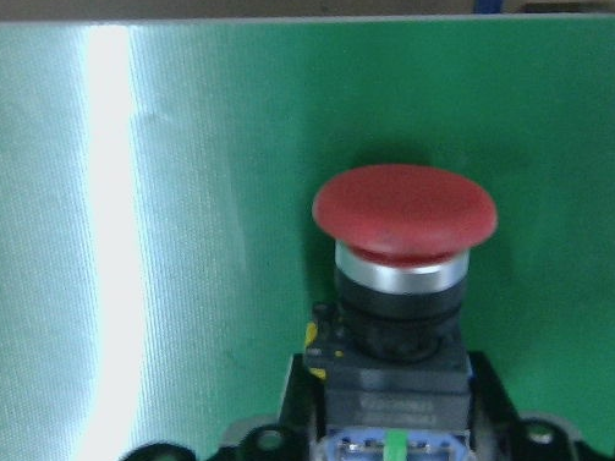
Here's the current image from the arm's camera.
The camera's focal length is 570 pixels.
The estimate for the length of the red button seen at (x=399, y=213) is 42mm.
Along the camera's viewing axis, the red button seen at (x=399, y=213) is 126mm out.
